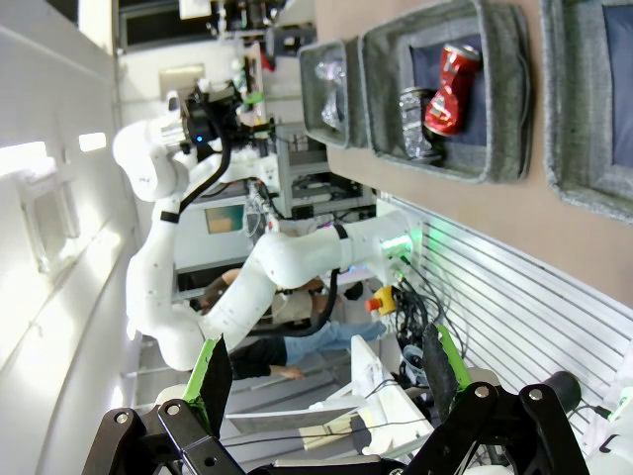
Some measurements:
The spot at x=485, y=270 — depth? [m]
0.686 m from the camera.

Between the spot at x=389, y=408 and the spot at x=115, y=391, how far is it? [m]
Somewhere around 3.067 m.

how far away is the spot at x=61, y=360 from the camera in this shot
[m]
Estimated at 2.134 m.

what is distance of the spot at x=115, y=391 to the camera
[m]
I'd estimate 2.960 m.

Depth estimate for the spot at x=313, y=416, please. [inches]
It's roughly 37.8 in from the lens.

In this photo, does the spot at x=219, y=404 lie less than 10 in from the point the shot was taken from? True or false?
True.

